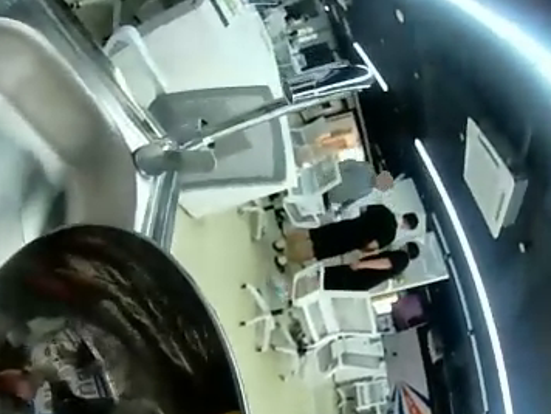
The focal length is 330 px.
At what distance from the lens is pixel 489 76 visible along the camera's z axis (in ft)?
7.71

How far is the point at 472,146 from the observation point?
9.423 ft

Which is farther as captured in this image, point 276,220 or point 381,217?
point 276,220

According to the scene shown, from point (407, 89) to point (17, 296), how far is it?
472.7 centimetres

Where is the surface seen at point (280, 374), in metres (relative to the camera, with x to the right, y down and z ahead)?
(0.063, 1.540, 2.761)

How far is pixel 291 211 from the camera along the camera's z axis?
3007 millimetres

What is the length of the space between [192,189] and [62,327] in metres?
0.61

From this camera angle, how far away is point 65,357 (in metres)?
0.14

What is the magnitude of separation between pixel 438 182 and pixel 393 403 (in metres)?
3.46

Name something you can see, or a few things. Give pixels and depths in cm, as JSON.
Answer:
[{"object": "faucet", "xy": [246, 124], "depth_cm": 40.4}]

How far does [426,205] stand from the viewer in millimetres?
4537

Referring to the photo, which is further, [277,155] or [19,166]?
[277,155]

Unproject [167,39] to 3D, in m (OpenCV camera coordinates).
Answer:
(-0.422, -0.702, 1.172)

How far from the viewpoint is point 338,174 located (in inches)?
112.63

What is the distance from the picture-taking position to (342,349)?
9.435 ft

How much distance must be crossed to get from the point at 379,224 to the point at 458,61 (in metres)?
1.93

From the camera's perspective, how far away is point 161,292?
12.9 cm

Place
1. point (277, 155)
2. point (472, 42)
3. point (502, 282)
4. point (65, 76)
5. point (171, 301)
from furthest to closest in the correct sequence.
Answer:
point (502, 282) → point (472, 42) → point (277, 155) → point (65, 76) → point (171, 301)
